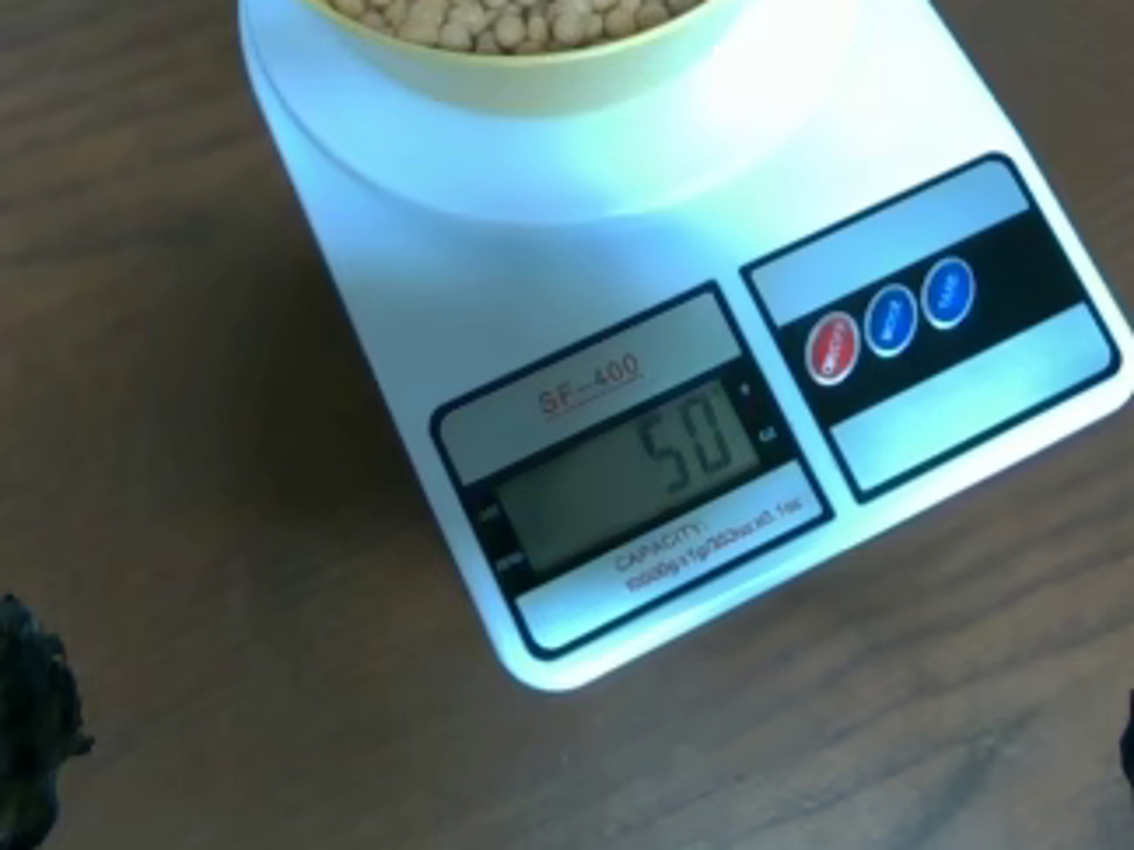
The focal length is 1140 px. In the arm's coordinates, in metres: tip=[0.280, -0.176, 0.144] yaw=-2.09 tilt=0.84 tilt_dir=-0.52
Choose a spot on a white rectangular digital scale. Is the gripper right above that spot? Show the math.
White rectangular digital scale: pixel (831, 127)
Where the gripper would land: (602, 721)
Offset right in the image ~ 0.050 m
Offset up in the image ~ 0.124 m
Image right, in the arm's axes = (cos(yaw), sin(yaw)) = (cos(-2.09), sin(-2.09)) = (-0.496, -0.868)
Image up, in the arm's axes = (-sin(yaw), cos(yaw)) = (0.868, -0.496)
Move = offset right * image right + offset up * image up = 0.050 * (-0.496, -0.868) + 0.124 * (0.868, -0.496) = (0.083, -0.105) m
New position = tip + move = (0.280, -0.176) + (0.083, -0.105) = (0.363, -0.281) m
Distance to move = sqrt(0.083**2 + (-0.105)**2) = 0.134 m
Lined up (within 0.02 m)? 0.134 >= 0.02, so no
